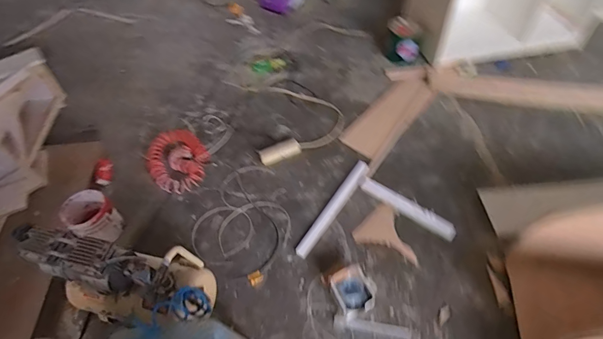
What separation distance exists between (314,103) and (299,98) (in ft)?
0.316

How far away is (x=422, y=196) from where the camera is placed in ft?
5.515

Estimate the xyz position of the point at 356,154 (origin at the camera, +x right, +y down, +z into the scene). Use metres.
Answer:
(0.278, -0.076, 1.881)

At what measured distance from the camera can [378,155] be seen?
1866mm

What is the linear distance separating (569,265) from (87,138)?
7.654ft

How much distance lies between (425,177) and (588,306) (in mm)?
767

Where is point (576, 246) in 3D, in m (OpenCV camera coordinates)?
(0.951, 0.267, 1.278)

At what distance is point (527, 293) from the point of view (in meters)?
1.336

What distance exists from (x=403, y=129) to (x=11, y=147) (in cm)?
192.3

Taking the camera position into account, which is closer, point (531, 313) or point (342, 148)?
point (531, 313)

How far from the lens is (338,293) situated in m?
1.383

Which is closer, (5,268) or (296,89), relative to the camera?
(5,268)

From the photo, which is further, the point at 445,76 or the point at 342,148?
the point at 445,76

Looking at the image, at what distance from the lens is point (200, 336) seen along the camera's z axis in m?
0.911

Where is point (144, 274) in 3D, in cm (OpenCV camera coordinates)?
(-45.4, 30.4, 106.6)

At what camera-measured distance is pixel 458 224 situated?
62.77 inches

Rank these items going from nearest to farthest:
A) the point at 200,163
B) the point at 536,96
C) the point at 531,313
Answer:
the point at 531,313 < the point at 200,163 < the point at 536,96

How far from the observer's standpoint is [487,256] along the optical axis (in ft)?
4.910

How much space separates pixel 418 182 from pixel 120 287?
4.232 feet

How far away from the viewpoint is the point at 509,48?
2252mm

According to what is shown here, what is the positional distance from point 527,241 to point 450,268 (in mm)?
296

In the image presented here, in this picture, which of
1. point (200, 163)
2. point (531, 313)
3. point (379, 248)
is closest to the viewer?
point (531, 313)

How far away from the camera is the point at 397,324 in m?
1.343
